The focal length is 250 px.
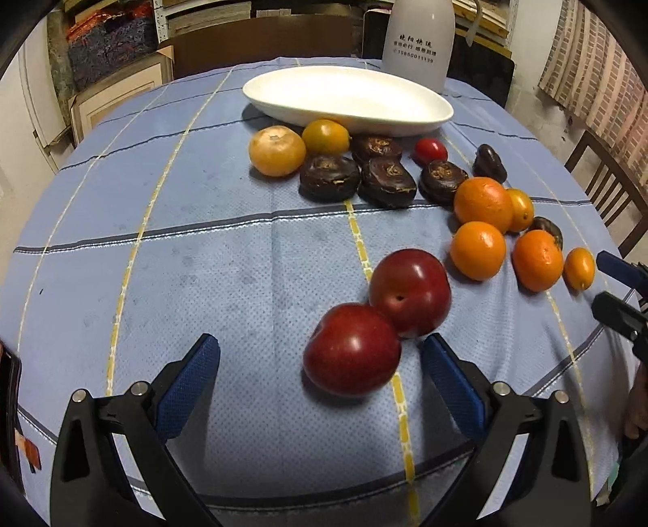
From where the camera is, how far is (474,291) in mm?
133

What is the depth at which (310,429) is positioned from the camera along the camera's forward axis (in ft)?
0.305

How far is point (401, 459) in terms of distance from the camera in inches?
3.29

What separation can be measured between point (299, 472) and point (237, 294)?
0.313ft

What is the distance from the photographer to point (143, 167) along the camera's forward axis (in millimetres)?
199

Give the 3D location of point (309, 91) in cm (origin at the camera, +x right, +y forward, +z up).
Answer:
(-1.5, 28.7, 24.7)

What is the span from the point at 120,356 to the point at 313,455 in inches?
4.64

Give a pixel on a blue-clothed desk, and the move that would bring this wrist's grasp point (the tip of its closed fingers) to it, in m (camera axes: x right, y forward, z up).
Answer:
(202, 243), offset (-0.076, 0.017, 0.050)

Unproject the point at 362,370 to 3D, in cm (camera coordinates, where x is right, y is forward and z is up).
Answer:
(1.5, 8.1, -3.6)

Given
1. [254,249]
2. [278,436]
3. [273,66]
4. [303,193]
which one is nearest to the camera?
[278,436]

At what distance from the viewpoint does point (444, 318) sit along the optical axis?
0.103m

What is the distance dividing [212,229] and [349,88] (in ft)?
1.024

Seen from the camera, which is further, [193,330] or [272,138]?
[272,138]

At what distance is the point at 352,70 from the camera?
12.24 inches

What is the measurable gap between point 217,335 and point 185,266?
51mm

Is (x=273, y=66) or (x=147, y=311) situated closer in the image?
(x=147, y=311)

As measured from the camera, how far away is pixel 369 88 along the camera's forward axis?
30.7 centimetres

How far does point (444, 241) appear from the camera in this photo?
6.13 inches
